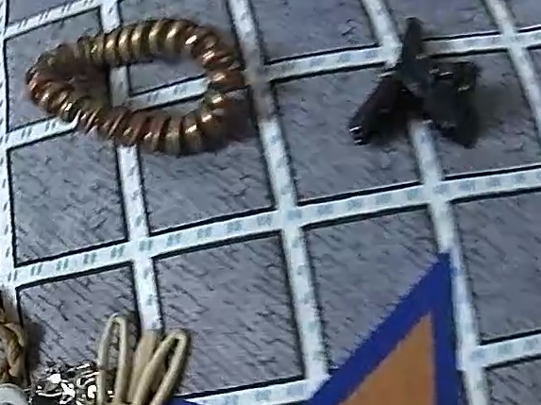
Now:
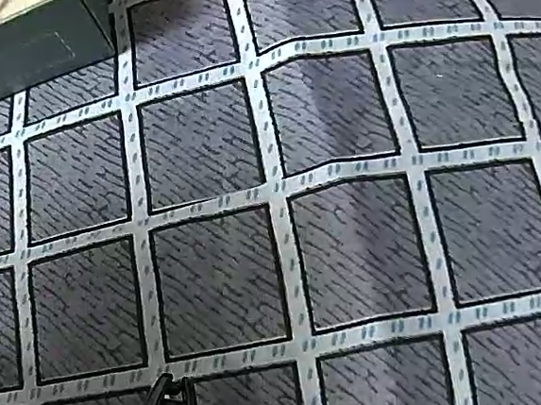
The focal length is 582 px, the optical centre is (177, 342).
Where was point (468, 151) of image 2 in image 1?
out of view
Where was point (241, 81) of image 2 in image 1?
out of view
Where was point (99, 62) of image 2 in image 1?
out of view
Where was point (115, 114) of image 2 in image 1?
out of view
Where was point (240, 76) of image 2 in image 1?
out of view
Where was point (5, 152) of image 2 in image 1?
out of view
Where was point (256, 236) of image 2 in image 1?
out of view
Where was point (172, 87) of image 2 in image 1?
out of view
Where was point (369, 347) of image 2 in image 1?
out of view
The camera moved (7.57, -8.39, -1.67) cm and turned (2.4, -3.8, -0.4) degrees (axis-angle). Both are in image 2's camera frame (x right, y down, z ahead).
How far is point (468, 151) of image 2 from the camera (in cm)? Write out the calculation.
In image 1: out of view, so can't triangulate
Estimated depth ≈ 13.9 cm
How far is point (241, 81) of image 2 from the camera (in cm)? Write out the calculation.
In image 1: out of view, so can't triangulate
Estimated depth ≈ 16.0 cm
